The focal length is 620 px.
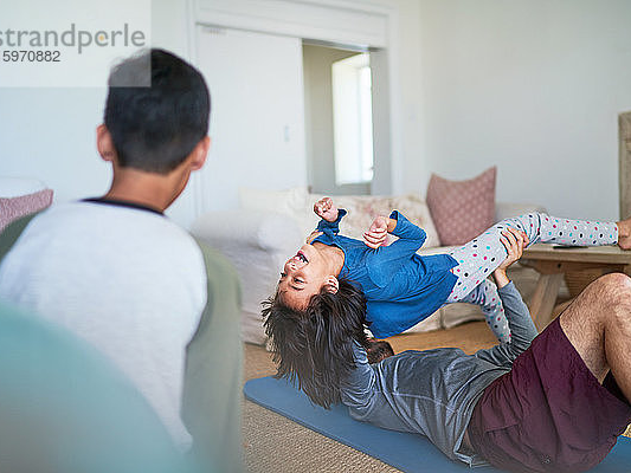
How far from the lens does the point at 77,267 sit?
0.49m

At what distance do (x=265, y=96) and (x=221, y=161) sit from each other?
2.12 ft

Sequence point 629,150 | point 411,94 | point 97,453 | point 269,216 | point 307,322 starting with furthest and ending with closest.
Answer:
point 411,94
point 629,150
point 269,216
point 307,322
point 97,453

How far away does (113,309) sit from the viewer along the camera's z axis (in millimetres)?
497

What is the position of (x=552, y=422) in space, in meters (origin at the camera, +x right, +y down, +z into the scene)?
(0.49, 0.39, 1.27)

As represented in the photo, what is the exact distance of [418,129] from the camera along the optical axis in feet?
18.2

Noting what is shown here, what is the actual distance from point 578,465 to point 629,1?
3703 millimetres

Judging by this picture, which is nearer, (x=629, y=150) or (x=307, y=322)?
(x=307, y=322)

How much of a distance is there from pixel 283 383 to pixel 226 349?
1.78 meters

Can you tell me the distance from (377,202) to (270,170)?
1080 millimetres

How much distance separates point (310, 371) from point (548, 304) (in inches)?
74.0

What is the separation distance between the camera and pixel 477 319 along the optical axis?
3671 millimetres

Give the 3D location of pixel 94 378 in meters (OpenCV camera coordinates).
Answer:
(-0.17, 0.11, 0.48)

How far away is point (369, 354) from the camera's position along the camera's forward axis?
216cm

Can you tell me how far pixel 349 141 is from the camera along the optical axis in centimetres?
736

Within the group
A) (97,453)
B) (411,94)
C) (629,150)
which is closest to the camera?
(97,453)

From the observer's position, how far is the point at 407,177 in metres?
5.49

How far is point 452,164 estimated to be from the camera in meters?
5.31

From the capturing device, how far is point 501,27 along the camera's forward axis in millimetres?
4827

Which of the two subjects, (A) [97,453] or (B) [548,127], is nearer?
(A) [97,453]

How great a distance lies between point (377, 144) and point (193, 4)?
2021 mm

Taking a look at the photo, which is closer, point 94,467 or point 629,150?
point 94,467

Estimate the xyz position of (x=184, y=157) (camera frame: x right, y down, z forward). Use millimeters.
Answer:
(-125, -75, 591)
